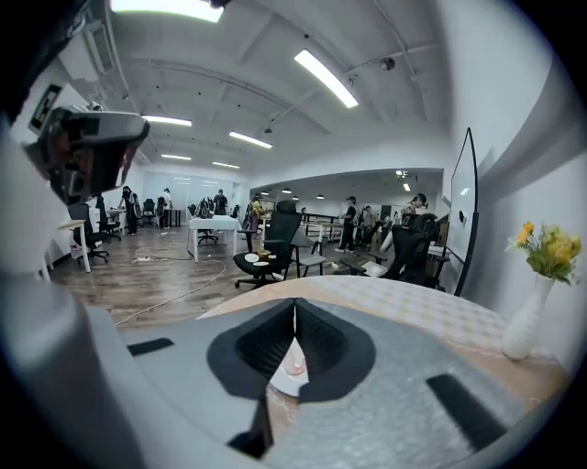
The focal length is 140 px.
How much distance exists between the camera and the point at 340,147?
3133 millimetres

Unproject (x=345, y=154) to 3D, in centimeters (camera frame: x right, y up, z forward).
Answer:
(126.5, 192.4, 306.5)

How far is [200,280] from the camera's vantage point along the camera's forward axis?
164.5 cm

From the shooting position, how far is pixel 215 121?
10.628ft

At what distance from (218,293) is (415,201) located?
10.023 feet

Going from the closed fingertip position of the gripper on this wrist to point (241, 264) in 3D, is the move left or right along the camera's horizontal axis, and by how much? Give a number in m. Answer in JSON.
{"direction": "left", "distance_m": 0.535}

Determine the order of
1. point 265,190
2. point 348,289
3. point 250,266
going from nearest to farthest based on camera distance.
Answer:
point 348,289, point 250,266, point 265,190

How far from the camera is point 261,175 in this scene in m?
5.444

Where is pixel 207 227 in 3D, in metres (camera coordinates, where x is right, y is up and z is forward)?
(-1.470, 0.071, 2.136)

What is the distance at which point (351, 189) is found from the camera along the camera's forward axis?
16.656 feet

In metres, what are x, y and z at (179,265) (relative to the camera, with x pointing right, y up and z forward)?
(-1.937, -0.565, 1.913)

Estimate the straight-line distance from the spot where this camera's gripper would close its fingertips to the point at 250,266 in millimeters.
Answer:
1312

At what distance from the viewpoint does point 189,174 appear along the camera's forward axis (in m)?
4.870

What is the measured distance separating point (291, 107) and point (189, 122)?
228.3 centimetres

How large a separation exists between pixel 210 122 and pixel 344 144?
13.364ft

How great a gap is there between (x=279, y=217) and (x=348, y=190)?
167.08 inches

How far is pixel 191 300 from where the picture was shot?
1217 millimetres

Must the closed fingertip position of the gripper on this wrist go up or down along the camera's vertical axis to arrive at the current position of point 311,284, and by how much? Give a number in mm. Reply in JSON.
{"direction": "down", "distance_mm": 139}

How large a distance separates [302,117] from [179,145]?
5.383 m

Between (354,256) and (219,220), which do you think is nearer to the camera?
(219,220)

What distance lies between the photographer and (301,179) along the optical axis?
4347mm

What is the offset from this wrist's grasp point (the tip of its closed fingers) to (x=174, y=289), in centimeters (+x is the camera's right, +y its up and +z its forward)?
(-146.2, -65.2, 121.4)

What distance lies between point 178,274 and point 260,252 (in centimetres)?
136.2

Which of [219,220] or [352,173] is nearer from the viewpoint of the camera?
[219,220]

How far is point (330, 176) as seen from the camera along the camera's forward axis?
141.45 inches

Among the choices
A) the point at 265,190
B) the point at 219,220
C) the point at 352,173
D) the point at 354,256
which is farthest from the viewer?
the point at 265,190

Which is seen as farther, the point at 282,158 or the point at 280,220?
the point at 282,158
